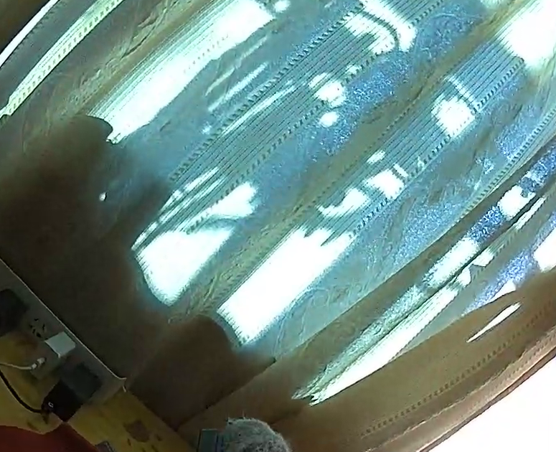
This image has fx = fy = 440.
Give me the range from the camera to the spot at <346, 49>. 51.5 centimeters
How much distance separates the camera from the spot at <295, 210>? 54.6 centimeters
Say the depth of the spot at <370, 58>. 51.2 centimeters
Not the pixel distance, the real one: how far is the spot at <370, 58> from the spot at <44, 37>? 39.1 centimeters
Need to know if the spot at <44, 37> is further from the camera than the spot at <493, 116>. no
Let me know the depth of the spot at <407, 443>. 57.0 centimeters
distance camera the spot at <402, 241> 54.4 centimeters
